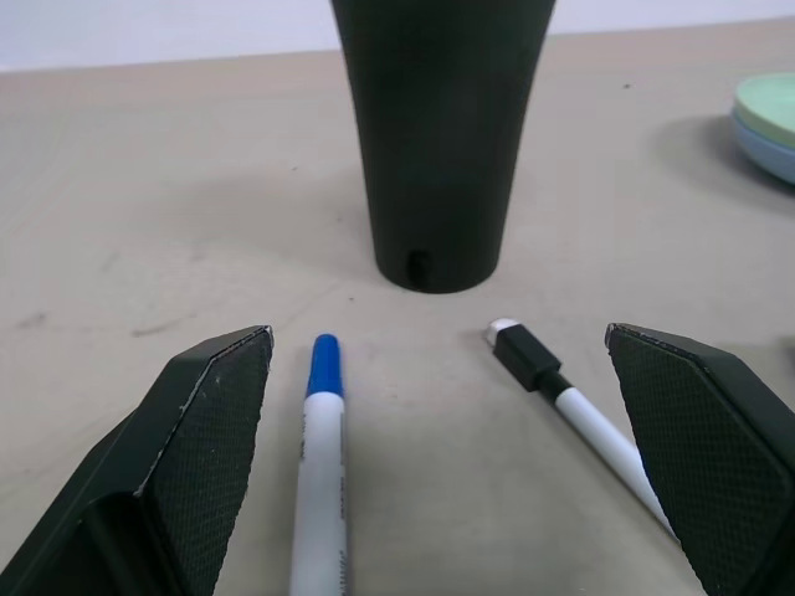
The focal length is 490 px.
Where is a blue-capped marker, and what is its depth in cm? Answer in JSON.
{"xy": [318, 574], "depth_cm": 11.6}
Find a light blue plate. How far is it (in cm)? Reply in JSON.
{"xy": [772, 155], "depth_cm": 27.6}
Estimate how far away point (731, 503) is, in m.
0.065
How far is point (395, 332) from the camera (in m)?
0.198
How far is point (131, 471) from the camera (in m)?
0.057
